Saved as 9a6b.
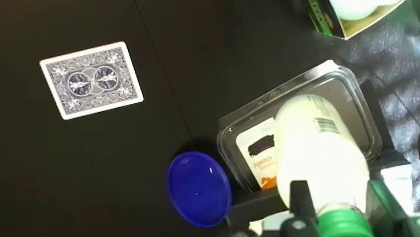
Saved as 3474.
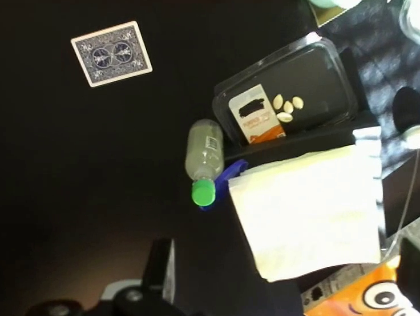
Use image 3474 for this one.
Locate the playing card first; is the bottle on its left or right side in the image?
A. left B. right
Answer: B.
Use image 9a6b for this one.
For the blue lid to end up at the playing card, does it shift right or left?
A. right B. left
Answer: B.
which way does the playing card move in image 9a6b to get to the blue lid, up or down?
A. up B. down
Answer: B.
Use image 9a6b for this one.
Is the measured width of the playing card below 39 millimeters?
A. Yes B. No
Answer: B.
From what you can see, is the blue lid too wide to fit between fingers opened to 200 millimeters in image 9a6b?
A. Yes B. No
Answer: B.
